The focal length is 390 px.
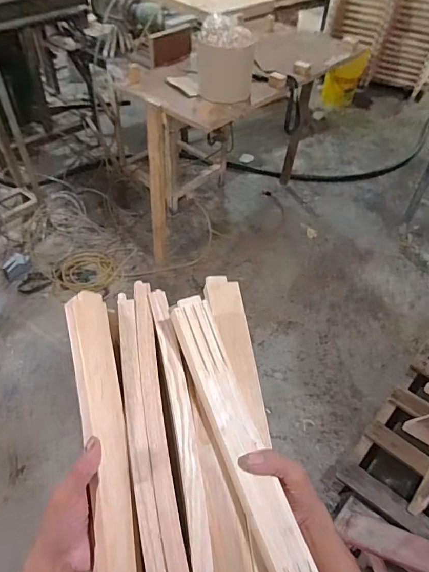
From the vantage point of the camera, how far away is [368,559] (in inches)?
44.85

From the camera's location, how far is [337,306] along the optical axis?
216.3 centimetres

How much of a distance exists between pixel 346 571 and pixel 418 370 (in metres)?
1.558

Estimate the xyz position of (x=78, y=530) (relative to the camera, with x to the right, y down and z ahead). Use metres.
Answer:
(-0.142, 0.253, 0.360)

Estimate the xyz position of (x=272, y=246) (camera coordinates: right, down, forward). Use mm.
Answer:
(351, -208, 2536)

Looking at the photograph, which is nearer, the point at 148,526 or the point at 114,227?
the point at 148,526

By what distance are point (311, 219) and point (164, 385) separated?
8.088ft

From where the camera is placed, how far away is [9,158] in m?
2.388

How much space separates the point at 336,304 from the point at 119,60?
5.761 ft

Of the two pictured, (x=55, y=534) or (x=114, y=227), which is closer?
(x=55, y=534)

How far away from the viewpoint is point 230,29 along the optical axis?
1724 millimetres

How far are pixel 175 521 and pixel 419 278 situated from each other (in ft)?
7.978

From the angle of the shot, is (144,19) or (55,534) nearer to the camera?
(55,534)

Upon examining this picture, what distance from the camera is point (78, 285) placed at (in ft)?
7.212

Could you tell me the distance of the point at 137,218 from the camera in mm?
2641

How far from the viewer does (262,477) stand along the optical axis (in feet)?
1.309

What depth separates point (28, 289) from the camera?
7.085 ft

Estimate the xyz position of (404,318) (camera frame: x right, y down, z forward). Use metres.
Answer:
(1.035, 0.202, 2.204)

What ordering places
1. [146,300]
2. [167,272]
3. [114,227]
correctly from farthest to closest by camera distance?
[114,227]
[167,272]
[146,300]

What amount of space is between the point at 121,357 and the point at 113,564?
0.733 ft

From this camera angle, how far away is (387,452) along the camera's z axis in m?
1.472

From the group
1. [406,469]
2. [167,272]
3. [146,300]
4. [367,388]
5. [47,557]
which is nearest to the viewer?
[47,557]

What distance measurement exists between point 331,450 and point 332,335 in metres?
0.662
